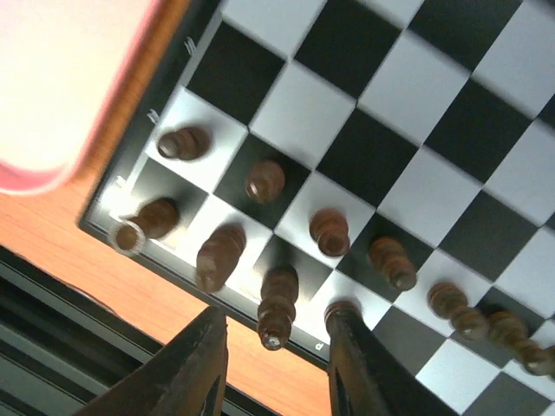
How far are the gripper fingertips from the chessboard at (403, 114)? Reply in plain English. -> The separation between the fingertips and the chessboard measures 96 mm.
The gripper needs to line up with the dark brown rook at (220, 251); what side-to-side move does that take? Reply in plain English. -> Laterally, the dark brown rook at (220, 251) lies away from the gripper tips by 22 mm to the left.
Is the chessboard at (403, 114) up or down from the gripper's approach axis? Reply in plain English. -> To aim directly at the chessboard at (403, 114), the end effector must shift, in its own frame, up.
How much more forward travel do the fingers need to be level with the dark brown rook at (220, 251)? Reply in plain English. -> Counting only the direction the gripper points, the dark brown rook at (220, 251) is ahead of the jaw tips by 30 mm.
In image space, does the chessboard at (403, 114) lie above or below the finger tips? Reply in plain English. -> In the photo, the chessboard at (403, 114) is above the finger tips.
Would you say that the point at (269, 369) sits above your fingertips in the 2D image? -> No.
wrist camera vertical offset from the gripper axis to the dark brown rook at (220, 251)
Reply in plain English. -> In the tool frame, the up-or-down offset from the tool line to the dark brown rook at (220, 251) is 6 mm up.
